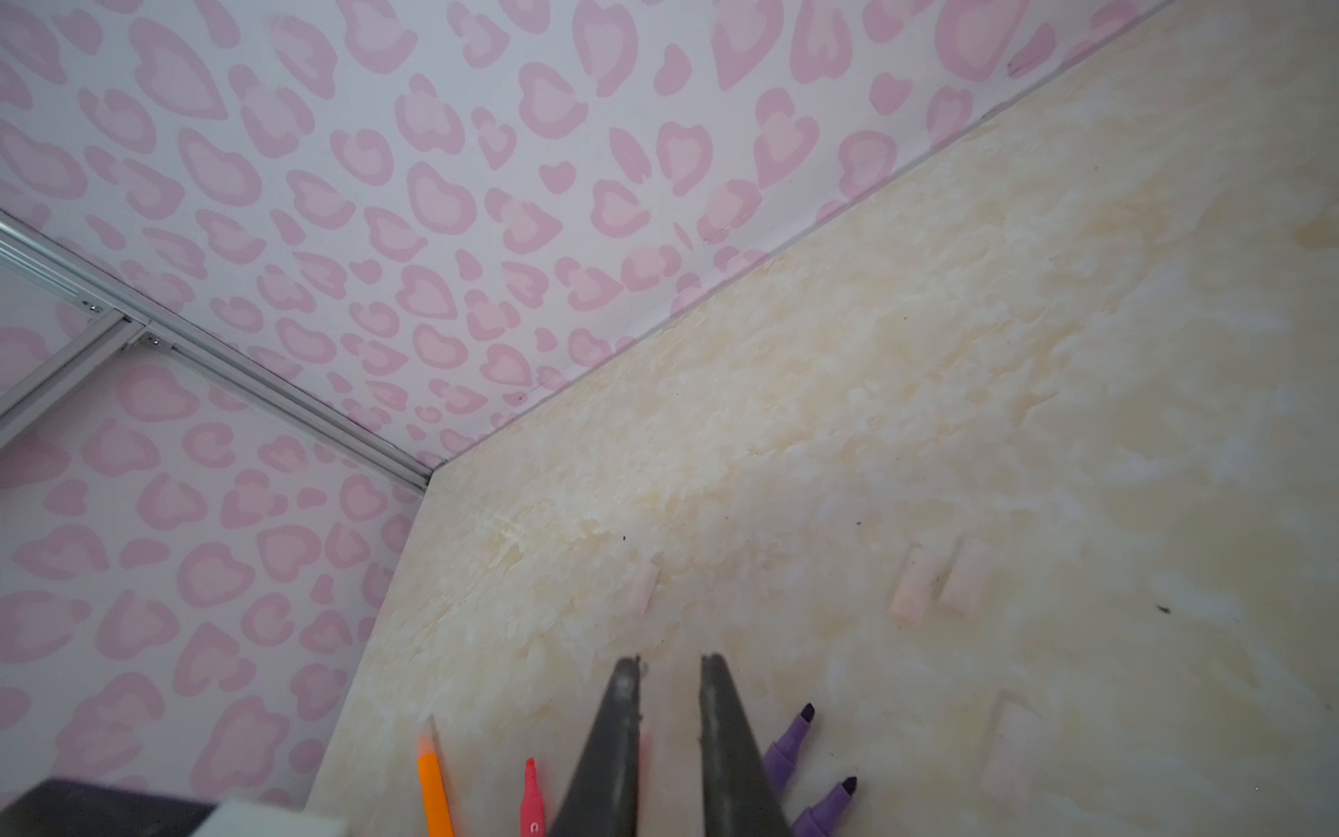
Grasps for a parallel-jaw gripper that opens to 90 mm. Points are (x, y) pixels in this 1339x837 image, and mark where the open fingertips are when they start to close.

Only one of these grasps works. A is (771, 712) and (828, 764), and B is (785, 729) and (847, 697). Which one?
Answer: A

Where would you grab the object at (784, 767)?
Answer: [[775, 714], [826, 773]]

